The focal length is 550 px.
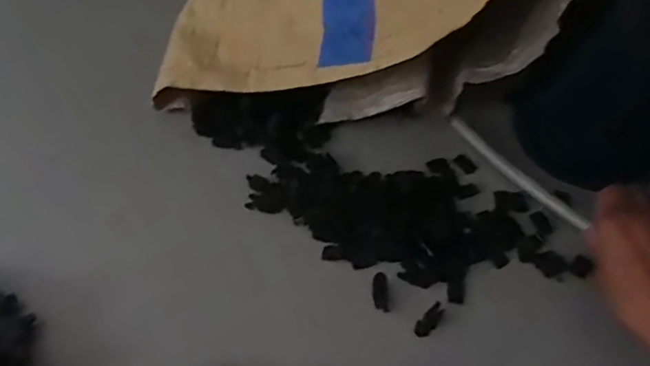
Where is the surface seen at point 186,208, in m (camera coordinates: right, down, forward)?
(-0.121, 0.023, 0.481)

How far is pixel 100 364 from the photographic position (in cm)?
39.7

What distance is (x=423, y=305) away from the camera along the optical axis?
429 mm

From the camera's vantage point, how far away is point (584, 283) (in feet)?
1.426

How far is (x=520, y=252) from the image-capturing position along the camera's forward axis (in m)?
0.456

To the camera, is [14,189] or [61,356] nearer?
[61,356]

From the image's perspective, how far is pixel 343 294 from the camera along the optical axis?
0.433 m

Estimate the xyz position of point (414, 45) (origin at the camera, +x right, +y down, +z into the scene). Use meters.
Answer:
(0.070, -0.108, 0.430)

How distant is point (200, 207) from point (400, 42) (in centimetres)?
22.1

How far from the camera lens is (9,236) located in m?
0.487

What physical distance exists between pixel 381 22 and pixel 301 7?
0.284ft

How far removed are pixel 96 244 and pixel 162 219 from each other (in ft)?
0.185

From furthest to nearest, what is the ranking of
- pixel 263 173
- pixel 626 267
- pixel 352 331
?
pixel 263 173 > pixel 352 331 > pixel 626 267

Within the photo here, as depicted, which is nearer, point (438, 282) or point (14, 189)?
point (438, 282)

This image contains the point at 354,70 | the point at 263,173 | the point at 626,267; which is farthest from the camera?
the point at 263,173

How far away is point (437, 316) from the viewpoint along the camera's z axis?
0.421 m

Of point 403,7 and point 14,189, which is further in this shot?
point 14,189

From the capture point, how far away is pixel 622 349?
40.2 centimetres

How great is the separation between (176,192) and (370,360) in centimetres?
22.4

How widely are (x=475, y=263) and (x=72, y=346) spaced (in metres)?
0.318

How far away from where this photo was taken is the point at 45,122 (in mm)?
547

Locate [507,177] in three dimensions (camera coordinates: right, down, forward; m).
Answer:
(0.164, -0.005, 0.492)

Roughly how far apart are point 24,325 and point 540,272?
15.96 inches
